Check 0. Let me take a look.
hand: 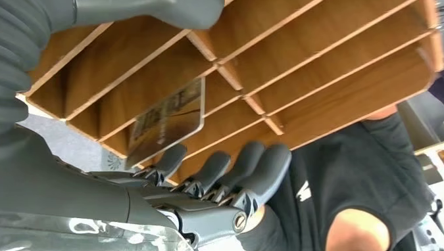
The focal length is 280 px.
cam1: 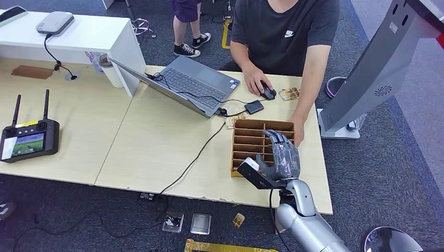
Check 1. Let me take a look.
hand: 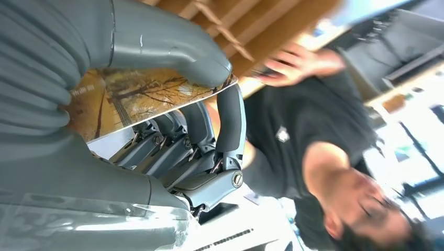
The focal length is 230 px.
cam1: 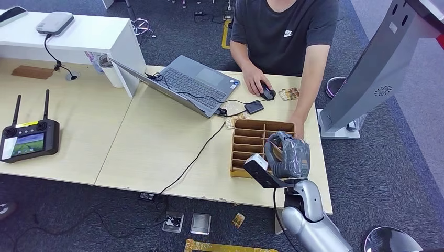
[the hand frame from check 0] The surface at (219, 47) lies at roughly 13.3 cm from the camera.
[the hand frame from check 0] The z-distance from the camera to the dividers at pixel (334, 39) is 13.0 cm.
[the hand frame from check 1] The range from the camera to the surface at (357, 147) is 57.5 cm.
